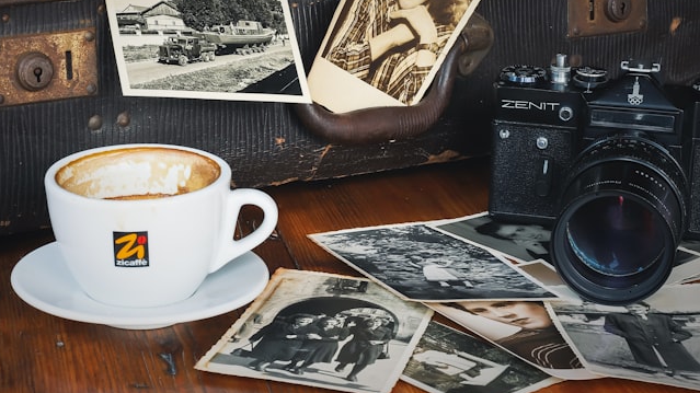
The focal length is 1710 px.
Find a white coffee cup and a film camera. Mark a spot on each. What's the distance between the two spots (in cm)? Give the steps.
White coffee cup: pixel (148, 221), depth ≈ 81.4 cm
Film camera: pixel (618, 170), depth ≈ 86.8 cm
Offset across the image ≈ 23.5 cm
Depth offset = 86.8 − 81.4 = 5.4 cm
Total distance = √(offset across the image² + depth offset²) = √(23.5² + 5.4²) = 24.1 cm
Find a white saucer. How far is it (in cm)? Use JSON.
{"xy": [80, 307], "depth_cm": 83.4}
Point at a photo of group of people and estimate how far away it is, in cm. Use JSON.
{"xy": [431, 265], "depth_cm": 89.8}
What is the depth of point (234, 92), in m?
0.950
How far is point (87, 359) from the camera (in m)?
0.814
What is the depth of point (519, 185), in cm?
95.9
